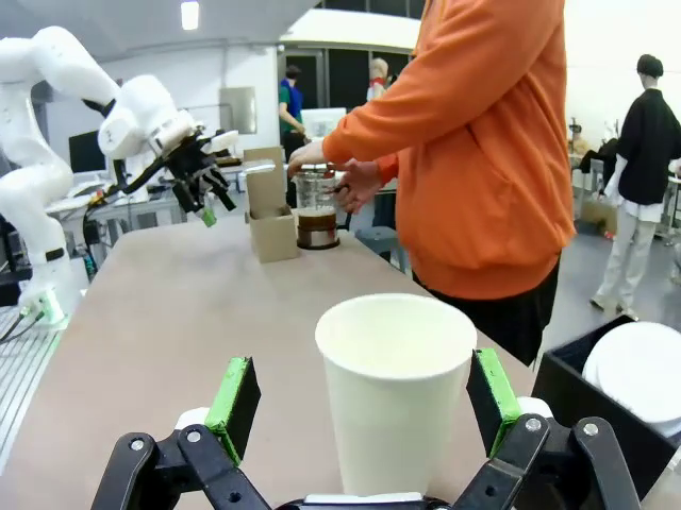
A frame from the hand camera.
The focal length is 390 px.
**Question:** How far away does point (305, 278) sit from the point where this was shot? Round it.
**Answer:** 69cm

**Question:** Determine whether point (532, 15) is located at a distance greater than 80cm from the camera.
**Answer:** no

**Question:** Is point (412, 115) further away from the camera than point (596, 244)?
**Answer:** no

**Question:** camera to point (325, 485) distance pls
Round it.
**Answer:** 28cm

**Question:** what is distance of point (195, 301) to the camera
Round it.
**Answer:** 61cm

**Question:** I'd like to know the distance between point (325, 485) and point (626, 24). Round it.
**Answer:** 725cm

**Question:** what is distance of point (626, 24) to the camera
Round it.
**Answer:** 411cm

